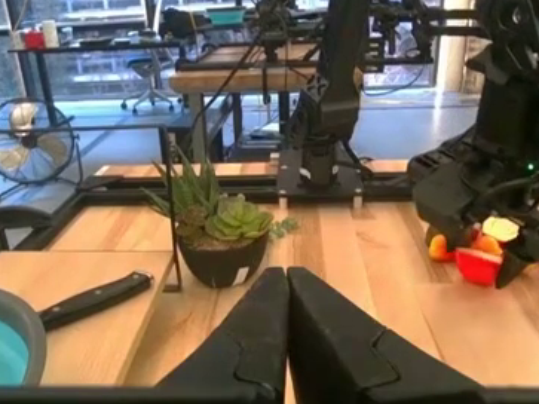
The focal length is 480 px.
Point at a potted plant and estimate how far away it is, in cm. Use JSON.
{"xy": [226, 227], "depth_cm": 50.4}
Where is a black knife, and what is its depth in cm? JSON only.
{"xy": [104, 296], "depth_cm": 41.7}
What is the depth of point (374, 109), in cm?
387.6
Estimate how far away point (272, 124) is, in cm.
326.4
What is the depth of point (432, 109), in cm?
389.3
